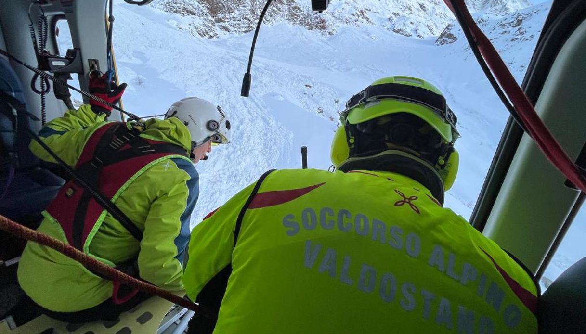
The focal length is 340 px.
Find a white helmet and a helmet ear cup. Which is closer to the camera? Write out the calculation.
White helmet: pixel (201, 120), depth ≈ 148.0 cm
Helmet ear cup: pixel (339, 146), depth ≈ 87.6 cm
Comparison: 87.6 < 148.0
Closer to the camera: helmet ear cup
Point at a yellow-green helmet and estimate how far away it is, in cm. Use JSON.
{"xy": [393, 106], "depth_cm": 74.9}
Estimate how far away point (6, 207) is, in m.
1.55
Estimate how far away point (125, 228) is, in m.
1.08
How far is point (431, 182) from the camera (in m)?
0.66
